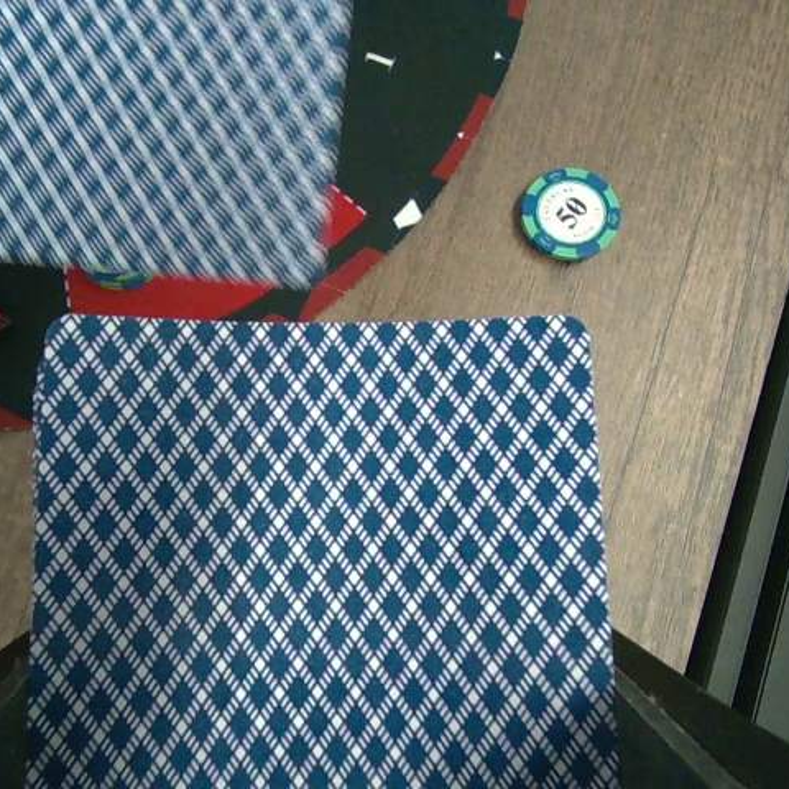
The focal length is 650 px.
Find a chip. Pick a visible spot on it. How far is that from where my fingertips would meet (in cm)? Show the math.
Where the fingertips would meet: at (321, 634), depth ≈ 9.5 cm
Chip: at (571, 209), depth ≈ 26.5 cm
Forward = object depth − fingertip depth = 26.5 − 9.5 = 17.0 cm
Right of the fingertips ≈ 10.4 cm
Down from the fingertips ≈ -11.3 cm
Total distance = √(forward² + right² + down²) = √(17.0² + 10.4² + (-11.3)²) = 22.9 cm
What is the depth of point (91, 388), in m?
0.070
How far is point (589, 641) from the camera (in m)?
0.066
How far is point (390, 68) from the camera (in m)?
0.286
